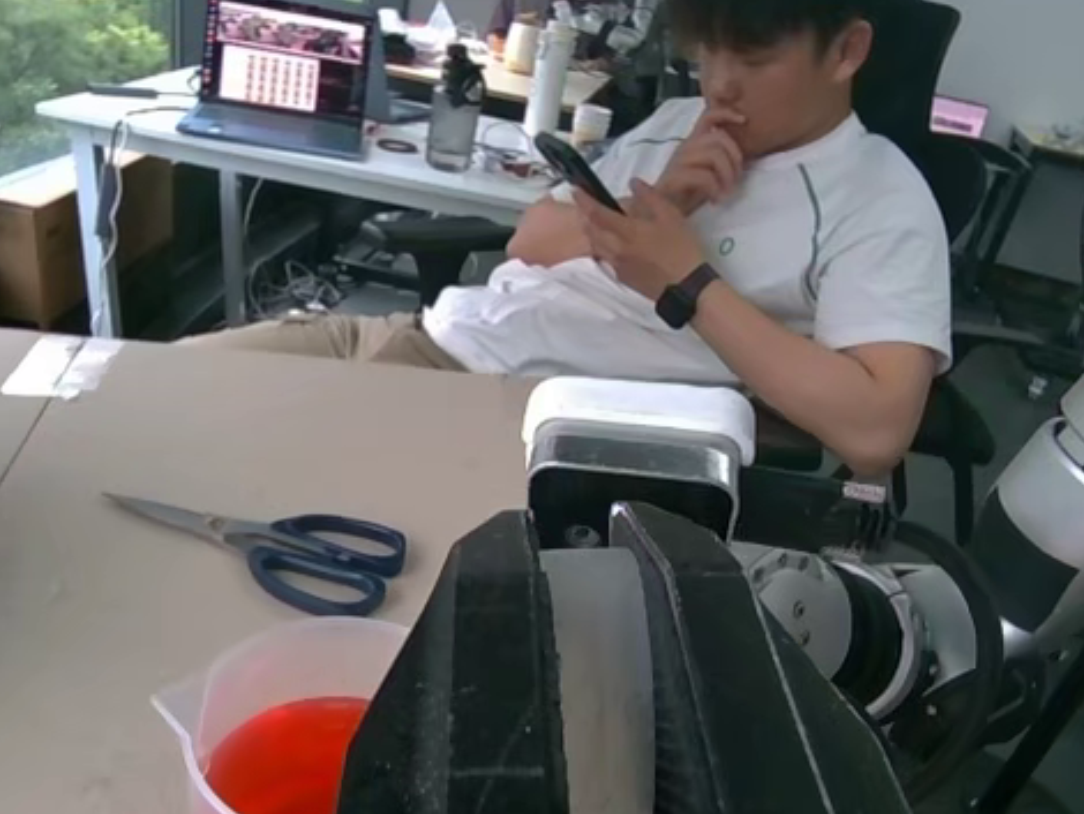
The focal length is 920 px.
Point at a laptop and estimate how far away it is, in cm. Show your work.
Location: (287, 63)
Opposite edges: (204, 62), (366, 85)
Apparent span = √((366 − 204)² + (85 − 62)²) = 164 px
Physical span ≈ 28.8 cm
Depth = focal length × physical span ÷ apparent span = 920 × 28.8 ÷ 164 = 161.6 cm
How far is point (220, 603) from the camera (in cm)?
44.6
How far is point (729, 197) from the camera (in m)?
1.010
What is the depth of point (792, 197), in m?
0.977
